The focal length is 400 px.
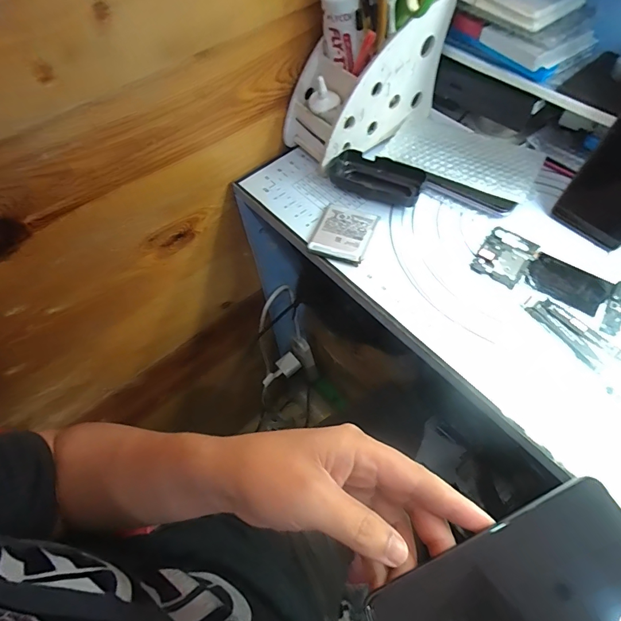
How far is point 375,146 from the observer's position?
499mm

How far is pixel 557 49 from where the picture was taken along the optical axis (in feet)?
1.275

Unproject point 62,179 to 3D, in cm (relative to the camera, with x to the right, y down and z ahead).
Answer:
(-22.5, -11.8, 35.9)

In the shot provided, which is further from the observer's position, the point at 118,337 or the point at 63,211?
the point at 118,337

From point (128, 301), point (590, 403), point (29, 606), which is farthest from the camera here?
point (128, 301)

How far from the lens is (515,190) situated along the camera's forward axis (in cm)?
42.6

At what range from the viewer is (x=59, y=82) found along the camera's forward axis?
30.9 cm

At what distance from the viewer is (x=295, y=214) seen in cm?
45.9

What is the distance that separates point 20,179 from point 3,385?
26.0 cm

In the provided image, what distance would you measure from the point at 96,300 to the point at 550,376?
490 mm

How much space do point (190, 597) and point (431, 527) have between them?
0.188 metres

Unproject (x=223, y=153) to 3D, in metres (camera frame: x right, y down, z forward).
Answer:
(-0.100, -0.180, 0.454)

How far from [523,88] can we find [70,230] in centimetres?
49.2

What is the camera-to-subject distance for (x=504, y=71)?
0.428 meters

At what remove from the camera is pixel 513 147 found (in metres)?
0.469

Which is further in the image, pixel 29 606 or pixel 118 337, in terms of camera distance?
pixel 118 337

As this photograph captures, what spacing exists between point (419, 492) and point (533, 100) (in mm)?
426

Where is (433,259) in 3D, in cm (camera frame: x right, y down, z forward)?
(13.0, -5.4, 41.8)

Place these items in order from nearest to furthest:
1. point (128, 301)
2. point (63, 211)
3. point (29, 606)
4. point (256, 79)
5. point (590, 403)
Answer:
point (29, 606) < point (590, 403) < point (63, 211) < point (256, 79) < point (128, 301)

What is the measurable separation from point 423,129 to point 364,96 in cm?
10.2

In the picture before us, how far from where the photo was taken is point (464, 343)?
37.4 cm

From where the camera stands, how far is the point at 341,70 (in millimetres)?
434
